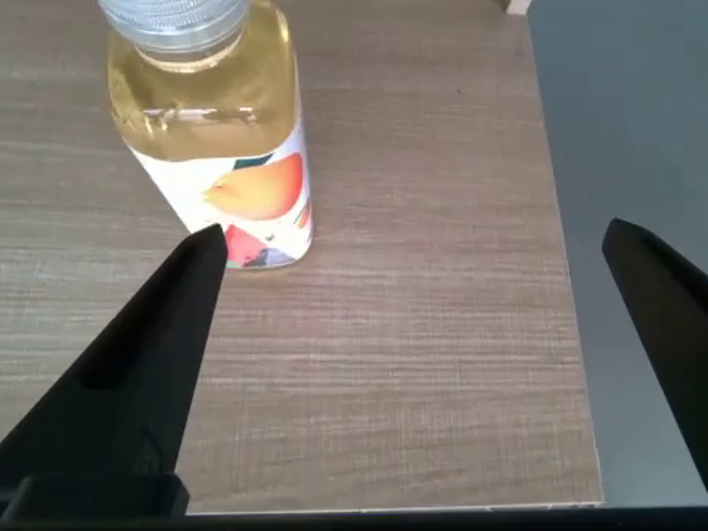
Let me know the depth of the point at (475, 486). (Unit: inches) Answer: Around 9.1 in.
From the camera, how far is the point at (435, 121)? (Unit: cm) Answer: Around 31.5 cm.
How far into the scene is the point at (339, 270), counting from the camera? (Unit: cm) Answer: Around 27.2 cm.
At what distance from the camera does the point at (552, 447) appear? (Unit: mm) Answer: Around 240 mm.
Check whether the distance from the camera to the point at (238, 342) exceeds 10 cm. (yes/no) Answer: Yes.
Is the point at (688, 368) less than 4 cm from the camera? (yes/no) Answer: No.
